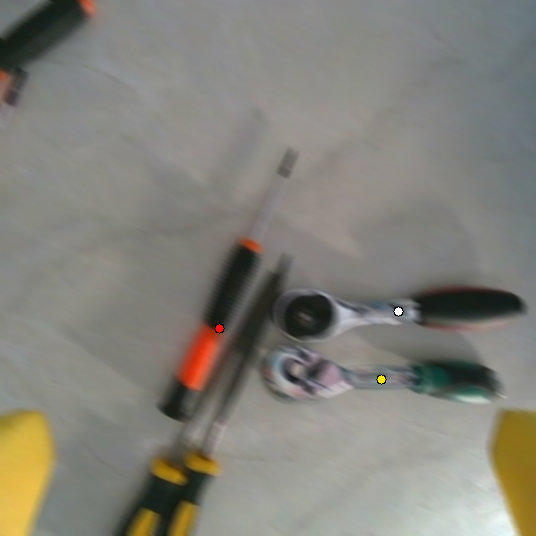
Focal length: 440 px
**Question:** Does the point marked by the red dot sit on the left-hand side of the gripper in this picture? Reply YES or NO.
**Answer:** YES

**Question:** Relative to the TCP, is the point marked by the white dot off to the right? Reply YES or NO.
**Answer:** YES

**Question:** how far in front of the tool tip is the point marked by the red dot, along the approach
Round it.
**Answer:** 0.11 meters.

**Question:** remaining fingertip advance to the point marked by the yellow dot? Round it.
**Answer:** Something like 0.12 meters.

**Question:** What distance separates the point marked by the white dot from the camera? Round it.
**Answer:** Depth: 0.24 meters.

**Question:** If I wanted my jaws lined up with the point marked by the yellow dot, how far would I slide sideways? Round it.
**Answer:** 0.06 meters right or so.

